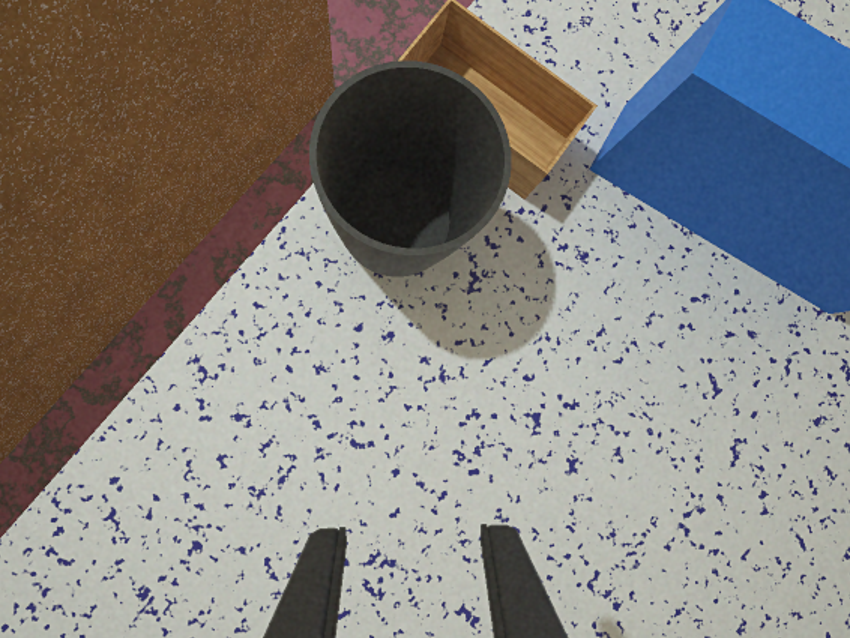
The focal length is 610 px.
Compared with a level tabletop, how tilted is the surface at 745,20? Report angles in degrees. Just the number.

0

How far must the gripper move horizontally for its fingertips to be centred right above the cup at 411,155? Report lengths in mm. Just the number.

130

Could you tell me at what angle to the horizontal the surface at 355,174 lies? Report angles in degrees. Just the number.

83

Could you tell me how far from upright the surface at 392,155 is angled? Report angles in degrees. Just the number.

6

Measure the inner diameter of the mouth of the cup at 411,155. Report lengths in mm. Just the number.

80

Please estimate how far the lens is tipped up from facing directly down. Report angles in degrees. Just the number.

9

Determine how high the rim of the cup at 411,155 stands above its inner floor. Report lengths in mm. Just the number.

102

